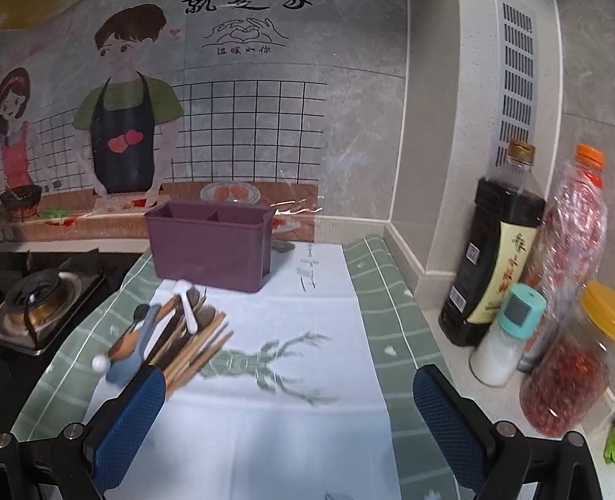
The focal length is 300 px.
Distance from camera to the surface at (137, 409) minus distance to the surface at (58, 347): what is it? -186 mm
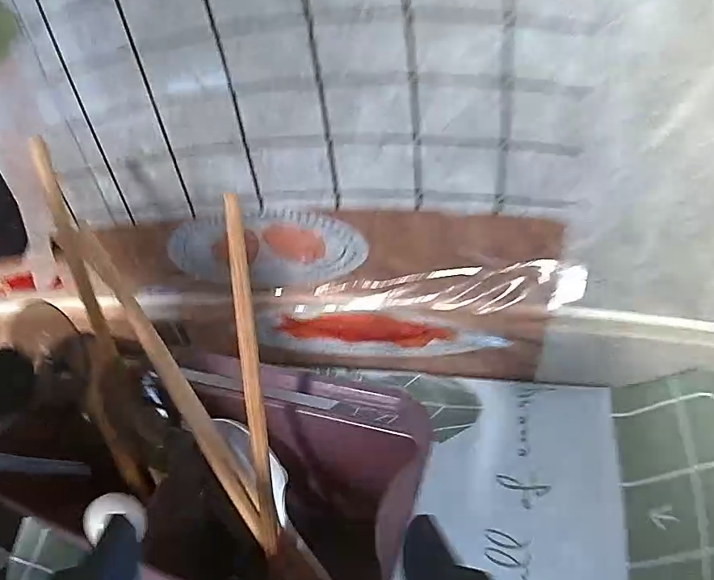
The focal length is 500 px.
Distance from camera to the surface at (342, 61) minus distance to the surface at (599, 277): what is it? -59 mm
